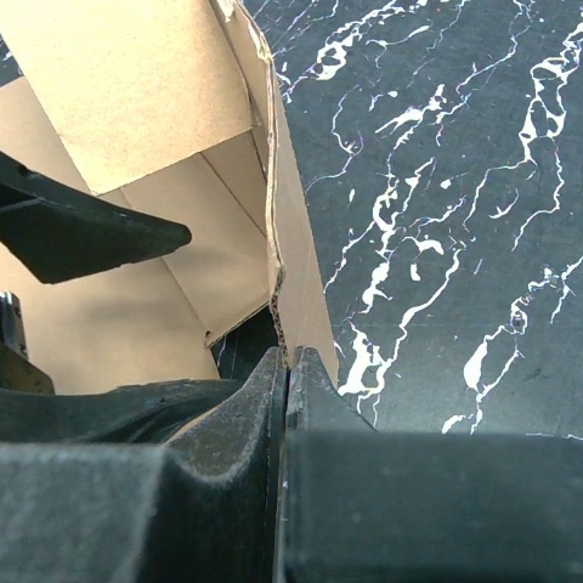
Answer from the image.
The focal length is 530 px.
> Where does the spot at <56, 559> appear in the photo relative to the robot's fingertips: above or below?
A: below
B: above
A
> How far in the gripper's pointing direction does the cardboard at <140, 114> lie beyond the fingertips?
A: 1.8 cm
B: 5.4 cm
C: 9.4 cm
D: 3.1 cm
B
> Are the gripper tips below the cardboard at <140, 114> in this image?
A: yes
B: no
A
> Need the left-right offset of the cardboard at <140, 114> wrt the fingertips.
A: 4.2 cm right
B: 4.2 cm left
B
